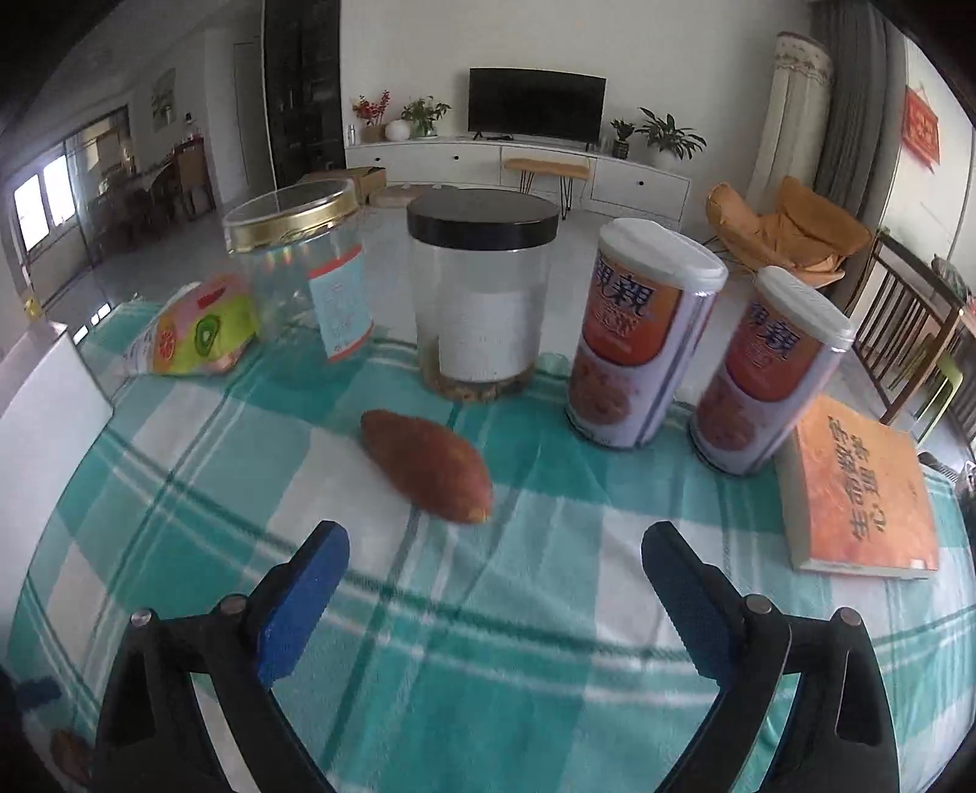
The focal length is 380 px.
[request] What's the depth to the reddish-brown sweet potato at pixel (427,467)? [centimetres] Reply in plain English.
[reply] The reddish-brown sweet potato at pixel (427,467) is at a depth of 16.3 cm.
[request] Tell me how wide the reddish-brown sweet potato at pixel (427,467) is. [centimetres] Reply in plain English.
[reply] Side to side, the width of the reddish-brown sweet potato at pixel (427,467) is about 4.0 cm.
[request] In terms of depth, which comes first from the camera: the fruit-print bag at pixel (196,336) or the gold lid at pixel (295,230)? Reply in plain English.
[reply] Out of the fruit-print bag at pixel (196,336) and the gold lid at pixel (295,230), closest to the camera is the gold lid.
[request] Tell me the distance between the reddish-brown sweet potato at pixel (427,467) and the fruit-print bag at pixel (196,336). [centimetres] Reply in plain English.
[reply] The distance of the reddish-brown sweet potato at pixel (427,467) from the fruit-print bag at pixel (196,336) is about 23.1 cm.
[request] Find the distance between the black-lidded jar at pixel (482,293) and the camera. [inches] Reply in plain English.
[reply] The distance between the lens and the black-lidded jar at pixel (482,293) is 6.9 in.
